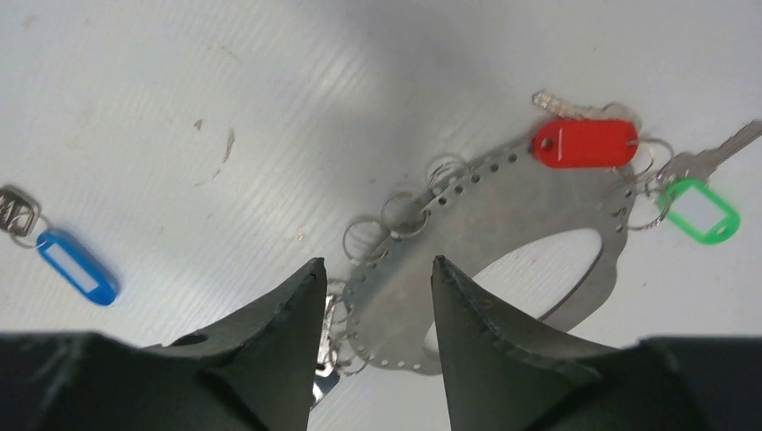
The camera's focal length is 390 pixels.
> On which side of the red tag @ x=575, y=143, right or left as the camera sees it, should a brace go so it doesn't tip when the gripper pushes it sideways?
Right.
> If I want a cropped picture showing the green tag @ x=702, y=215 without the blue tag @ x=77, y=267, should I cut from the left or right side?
Left.
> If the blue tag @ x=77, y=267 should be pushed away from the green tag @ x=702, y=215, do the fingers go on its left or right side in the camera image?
Right.
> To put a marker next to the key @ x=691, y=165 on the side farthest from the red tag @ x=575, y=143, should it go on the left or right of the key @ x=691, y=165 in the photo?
Right.
